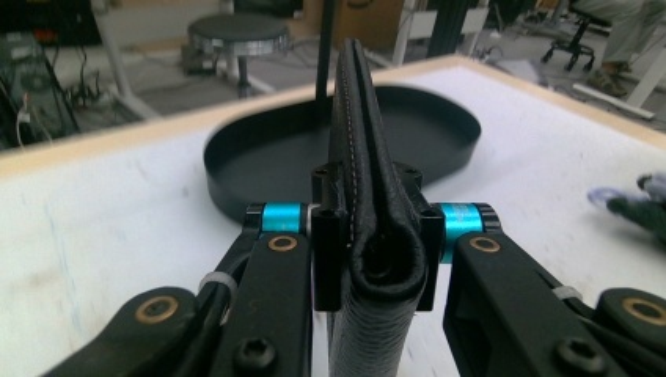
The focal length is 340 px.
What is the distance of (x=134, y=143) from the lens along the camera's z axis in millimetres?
334

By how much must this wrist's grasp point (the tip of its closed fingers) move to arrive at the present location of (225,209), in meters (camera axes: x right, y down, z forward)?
(-0.093, 0.009, 0.150)

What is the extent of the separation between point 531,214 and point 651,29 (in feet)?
9.61

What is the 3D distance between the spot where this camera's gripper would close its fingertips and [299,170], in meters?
0.21

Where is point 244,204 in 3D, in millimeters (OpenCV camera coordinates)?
(-63, 12, 243)

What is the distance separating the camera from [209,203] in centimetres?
27.9

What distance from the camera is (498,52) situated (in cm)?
271.8

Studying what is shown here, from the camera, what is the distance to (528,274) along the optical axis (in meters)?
0.06

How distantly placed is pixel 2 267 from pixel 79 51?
8.076ft

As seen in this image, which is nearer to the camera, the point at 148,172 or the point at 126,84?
the point at 148,172

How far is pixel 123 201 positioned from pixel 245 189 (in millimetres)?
96

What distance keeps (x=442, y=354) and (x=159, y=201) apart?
235 mm

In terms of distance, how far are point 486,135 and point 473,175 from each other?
0.09m

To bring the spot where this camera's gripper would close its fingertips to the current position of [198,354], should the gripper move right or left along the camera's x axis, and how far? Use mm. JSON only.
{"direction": "left", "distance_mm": 31}

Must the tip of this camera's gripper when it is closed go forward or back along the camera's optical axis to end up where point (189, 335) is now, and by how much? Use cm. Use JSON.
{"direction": "back", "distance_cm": 5.8}

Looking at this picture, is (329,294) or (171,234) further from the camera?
(171,234)

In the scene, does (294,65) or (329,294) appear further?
(294,65)

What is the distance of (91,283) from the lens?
0.21m

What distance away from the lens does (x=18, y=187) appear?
10.75 inches

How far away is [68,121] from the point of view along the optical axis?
135.4 cm

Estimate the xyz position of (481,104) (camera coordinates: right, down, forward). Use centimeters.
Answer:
(21.0, -11.9, 48.1)

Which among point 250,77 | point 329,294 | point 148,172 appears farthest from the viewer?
point 250,77

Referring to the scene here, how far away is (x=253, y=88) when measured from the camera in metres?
1.78

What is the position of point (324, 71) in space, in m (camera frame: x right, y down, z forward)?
(-0.009, -0.118, 0.344)

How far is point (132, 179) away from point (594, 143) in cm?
51.6

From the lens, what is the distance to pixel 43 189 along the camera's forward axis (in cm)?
27.4

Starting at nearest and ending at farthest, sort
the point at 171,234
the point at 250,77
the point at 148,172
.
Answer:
the point at 171,234 → the point at 148,172 → the point at 250,77
